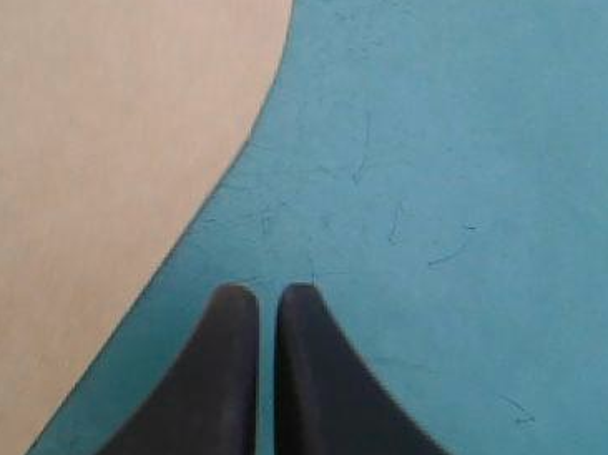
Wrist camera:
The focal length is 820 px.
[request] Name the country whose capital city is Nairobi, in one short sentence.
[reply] Nairobi is the capital of Kenya.
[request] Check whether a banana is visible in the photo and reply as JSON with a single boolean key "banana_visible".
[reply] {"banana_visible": false}
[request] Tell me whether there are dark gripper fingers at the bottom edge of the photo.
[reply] Yes, there are.
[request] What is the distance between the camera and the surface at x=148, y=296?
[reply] ~270 mm
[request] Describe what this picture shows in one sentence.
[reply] Two dark gripper fingers point toward a scuffed blue-green surface, with a plain beige area with a curved edge on the left.
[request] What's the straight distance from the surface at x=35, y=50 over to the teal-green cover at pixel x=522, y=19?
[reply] ~174 mm
